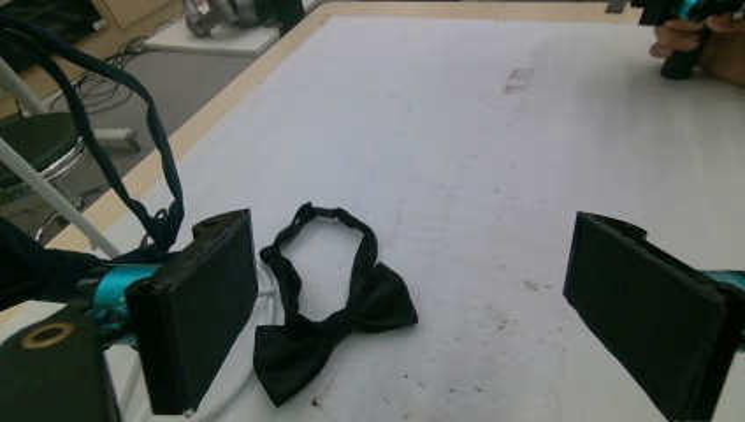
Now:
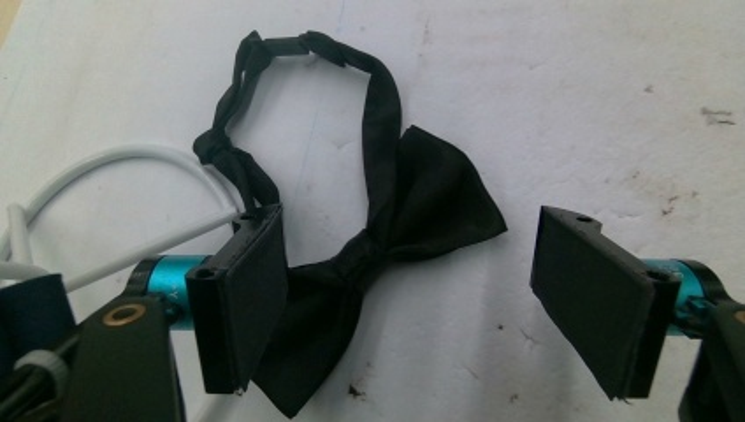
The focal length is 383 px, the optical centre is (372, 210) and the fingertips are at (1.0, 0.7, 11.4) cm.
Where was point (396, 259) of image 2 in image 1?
[357, 327]
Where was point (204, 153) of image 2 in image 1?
[265, 257]
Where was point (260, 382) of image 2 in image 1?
[263, 380]
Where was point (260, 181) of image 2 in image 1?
[293, 277]
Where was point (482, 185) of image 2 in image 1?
[409, 297]
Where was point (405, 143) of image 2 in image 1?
[373, 270]
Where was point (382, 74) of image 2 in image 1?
[370, 235]
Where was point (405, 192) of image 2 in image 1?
[368, 293]
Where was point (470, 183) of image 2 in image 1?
[403, 295]
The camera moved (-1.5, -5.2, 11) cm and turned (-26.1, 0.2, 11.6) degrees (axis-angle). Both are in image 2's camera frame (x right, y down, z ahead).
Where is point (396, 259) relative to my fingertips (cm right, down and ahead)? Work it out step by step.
Match in image 1: (357, 327)
Lens distortion: small
Corrected for the turn = (357, 327) rotated by (26.1, -0.2, -11.6) degrees = (362, 150)
Disparity in y = 150 − 259 = -109 px
Pixels from centre = 150 − 210 = -60 px
Depth = (focal length × move down − pixels from centre × move ahead) / disparity = (383 × (-5.2) − (-60) × 11) / (-109) = (-1991.6 − (-660)) / (-109) = -1331.6 / (-109) = 12.2 cm
Right of the camera = (x − centre x) × depth / focal length = (396 − 372) × 12.2 / 383 = 0.8 cm
Down from the camera = (y − centre y) × depth / focal length = (259 − 210) × 12.2 / 383 = 1.6 cm
Offset = (right, down, depth) − fingertips = (0.8, 1.6, 12.2) − (1.0, 0.7, 11.4) = (-0.2, 0.9, 0.8) cm
If I closed now, would that point be between the fingertips? maybe
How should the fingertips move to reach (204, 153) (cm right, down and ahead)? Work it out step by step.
Match in image 1: (265, 257)
Lens distortion: small
Corrected for the turn = (265, 257) rotated by (26.1, -0.2, -11.6) degrees = (253, 101)
Disparity in y = 101 − 153 = -52 px
Pixels from centre = 101 − 210 = -109 px
Depth = (focal length × move down − pixels from centre × move ahead) / disparity = (383 × (-5.2) − (-109) × 11) / (-52) = (-1991.6 − (-1199)) / (-52) = -792.6 / (-52) = 15.2 cm
Right of the camera = (x − centre x) × depth / focal length = (204 − 372) × 15.2 / 383 = -6.7 cm
Down from the camera = (y − centre y) × depth / focal length = (153 − 210) × 15.2 / 383 = -2.3 cm
Offset = (right, down, depth) − fingertips = (-6.7, -2.3, 15.2) − (1.0, 0.7, 11.4) = (-7.7, -3.0, 3.8) cm
If I closed now, would that point be between the fingertips? no
